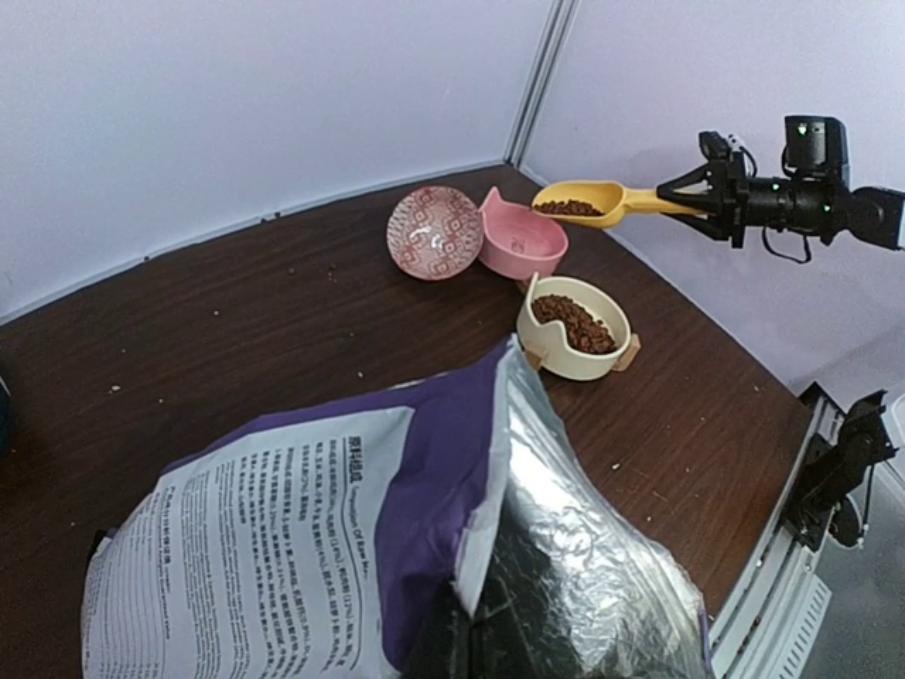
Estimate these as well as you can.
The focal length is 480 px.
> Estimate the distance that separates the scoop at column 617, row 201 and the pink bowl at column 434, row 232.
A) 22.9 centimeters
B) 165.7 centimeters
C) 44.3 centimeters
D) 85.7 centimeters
A
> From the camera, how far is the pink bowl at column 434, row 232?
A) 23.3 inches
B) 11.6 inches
A
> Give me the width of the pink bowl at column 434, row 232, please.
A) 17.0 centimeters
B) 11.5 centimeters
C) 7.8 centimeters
B
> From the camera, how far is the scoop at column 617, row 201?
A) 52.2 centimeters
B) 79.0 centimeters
A
